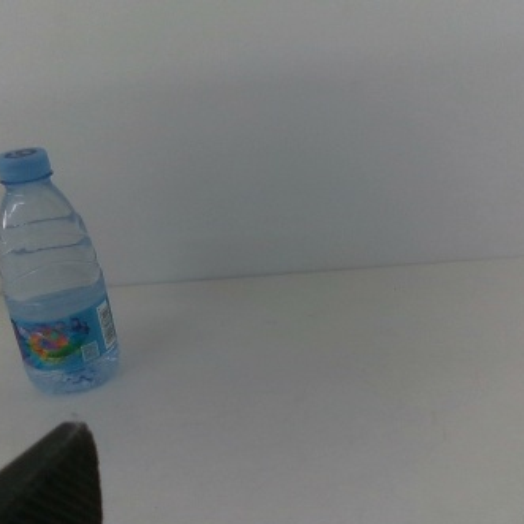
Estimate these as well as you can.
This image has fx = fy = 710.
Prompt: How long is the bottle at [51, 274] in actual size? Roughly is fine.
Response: Roughly 7 inches

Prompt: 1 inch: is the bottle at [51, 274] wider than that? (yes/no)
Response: Yes

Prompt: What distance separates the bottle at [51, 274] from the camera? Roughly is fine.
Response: Roughly 19 inches

